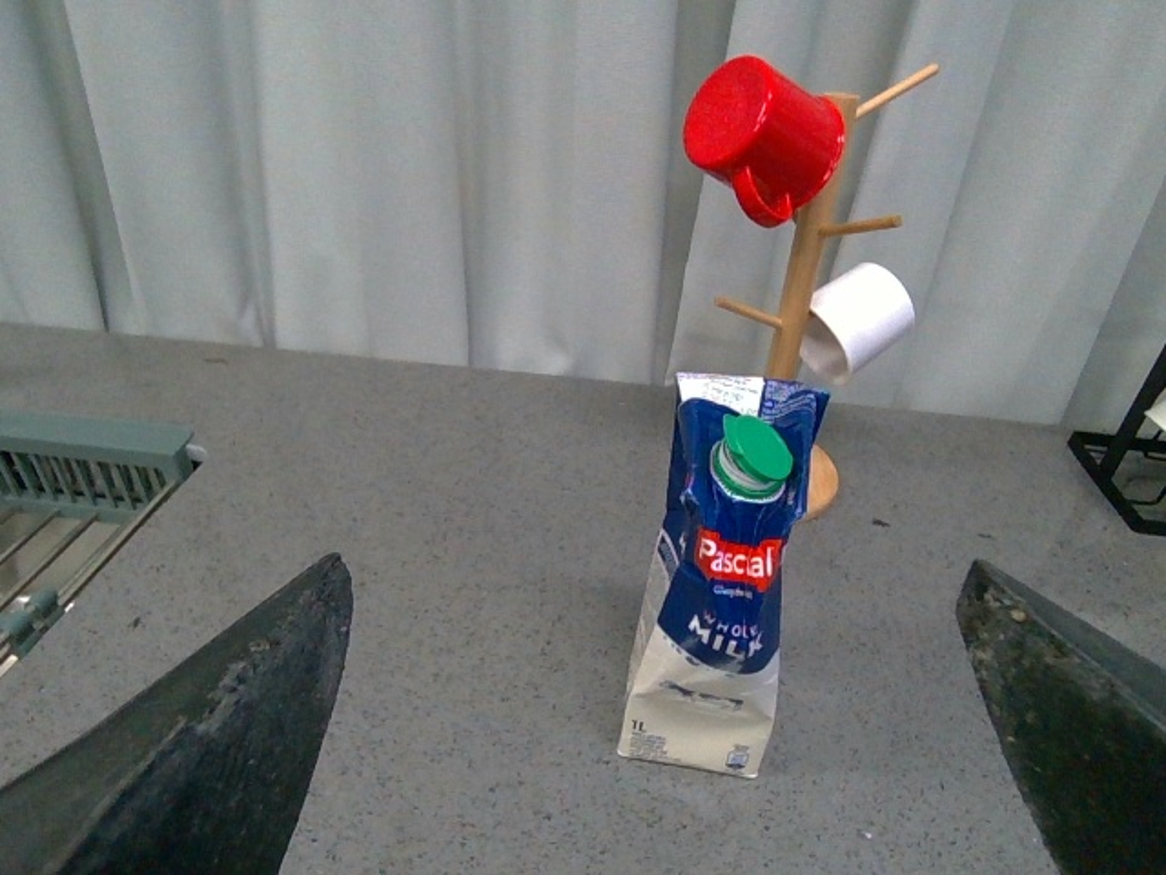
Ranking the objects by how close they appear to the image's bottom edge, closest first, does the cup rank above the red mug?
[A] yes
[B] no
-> A
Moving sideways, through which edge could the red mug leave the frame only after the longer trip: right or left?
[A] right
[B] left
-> B
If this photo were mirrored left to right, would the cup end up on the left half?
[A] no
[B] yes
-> B
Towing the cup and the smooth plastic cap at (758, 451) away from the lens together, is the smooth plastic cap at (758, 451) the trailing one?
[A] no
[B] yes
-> B
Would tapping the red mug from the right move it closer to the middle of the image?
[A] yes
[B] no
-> A
